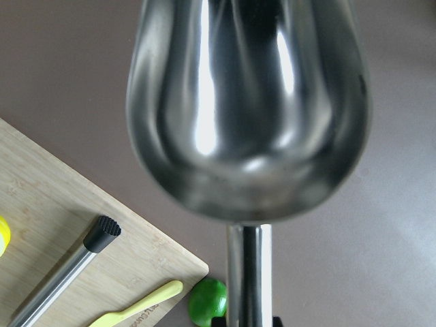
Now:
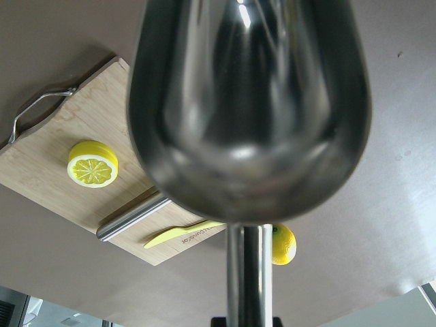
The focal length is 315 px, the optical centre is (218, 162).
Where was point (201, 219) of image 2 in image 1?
[137, 296]
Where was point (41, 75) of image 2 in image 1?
out of view
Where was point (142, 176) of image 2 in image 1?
[45, 247]
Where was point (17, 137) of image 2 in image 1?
out of view
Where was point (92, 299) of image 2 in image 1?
out of view
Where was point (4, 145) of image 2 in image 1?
out of view
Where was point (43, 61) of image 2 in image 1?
out of view
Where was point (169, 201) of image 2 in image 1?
[78, 271]
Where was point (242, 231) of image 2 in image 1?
moved
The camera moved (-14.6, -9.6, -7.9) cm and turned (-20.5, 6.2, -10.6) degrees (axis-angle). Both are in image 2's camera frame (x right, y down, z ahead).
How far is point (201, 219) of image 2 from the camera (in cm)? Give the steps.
Match in image 1: (137, 296)
Lens distortion: small
Corrected for the turn = (137, 296) rotated by (20.5, -6.2, 10.6) degrees = (94, 160)
Disparity in x = 94 - 201 = -107 px
Pixels from centre = 94 - 218 = -124 px
Depth = (focal length · move right - pixels from centre · move ahead) / disparity = (315 · (-14.6) - (-124) · (-7.9)) / (-107) = (-4599 - 979.6) / (-107) = -5578.6 / (-107) = 52.1 cm
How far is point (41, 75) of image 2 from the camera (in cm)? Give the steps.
Match in image 1: out of view, so can't triangulate
Depth by eye ≈ 34.3 cm
